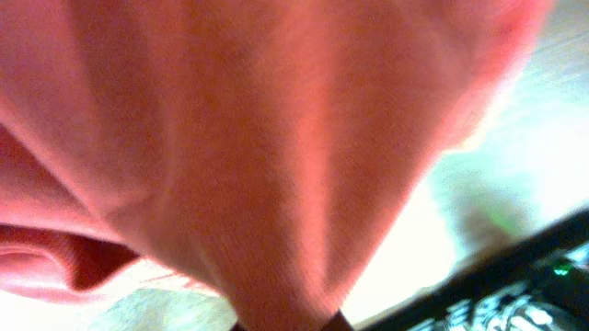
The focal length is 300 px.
Need the closer of the surface at (x=44, y=91) and the surface at (x=482, y=30) to the camera. -> surface at (x=44, y=91)
What's the straight distance from the surface at (x=482, y=30) over to the surface at (x=167, y=290)? Answer in centimetres. Number only. -> 25.2
Say how much deeper the surface at (x=167, y=290) sits than the surface at (x=322, y=75). Answer in centimetres. Number only. -> 4.4
does the surface at (x=518, y=109) sit further than 30cm away from the lens
Write 1 for yes and 0 for no. -> 0
How far back from the lens is the surface at (x=62, y=277)? Answer in centimetres. Number only. -> 14.5
